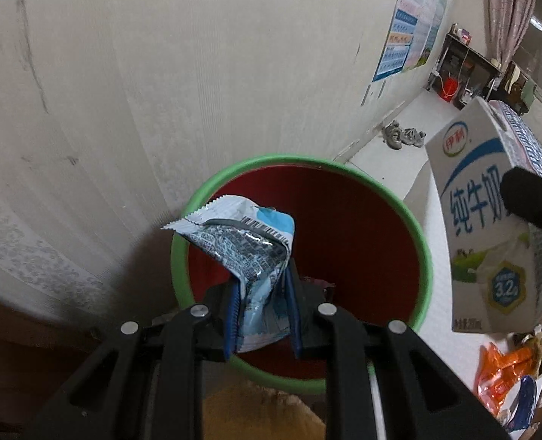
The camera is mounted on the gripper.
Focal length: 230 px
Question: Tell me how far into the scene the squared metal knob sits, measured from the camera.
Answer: Can't see any squared metal knob.

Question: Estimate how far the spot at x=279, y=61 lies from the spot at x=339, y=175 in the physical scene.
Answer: 0.201 metres.

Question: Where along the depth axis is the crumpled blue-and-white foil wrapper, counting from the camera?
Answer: 0.109 metres.

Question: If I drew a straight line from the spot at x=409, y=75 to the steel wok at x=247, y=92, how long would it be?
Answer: Can't see any steel wok.

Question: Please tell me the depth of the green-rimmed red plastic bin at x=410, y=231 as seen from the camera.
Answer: 0.214 metres.

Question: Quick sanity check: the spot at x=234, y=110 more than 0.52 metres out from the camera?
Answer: No.

